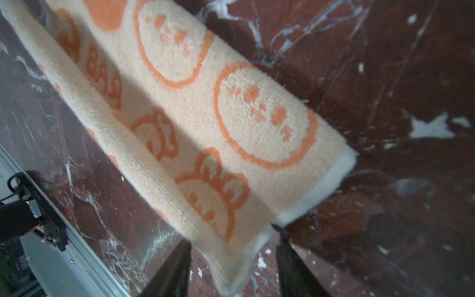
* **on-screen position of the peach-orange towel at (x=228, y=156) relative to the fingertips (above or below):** above
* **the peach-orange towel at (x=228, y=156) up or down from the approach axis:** up
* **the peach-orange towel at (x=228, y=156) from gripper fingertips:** 4.7 centimetres
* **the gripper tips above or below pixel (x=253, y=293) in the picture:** above
